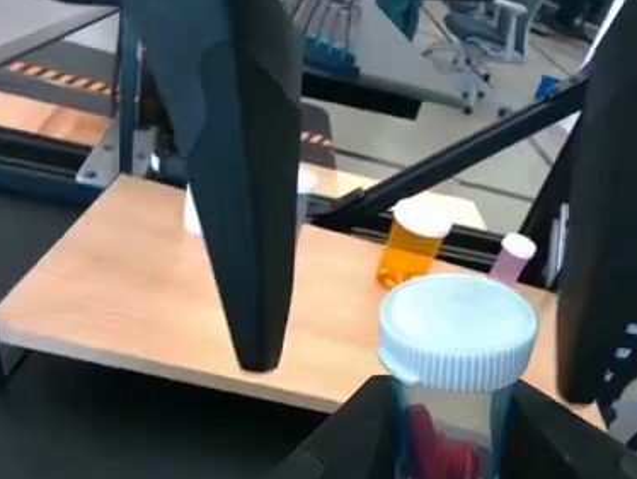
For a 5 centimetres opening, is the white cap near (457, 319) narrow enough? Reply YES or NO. YES.
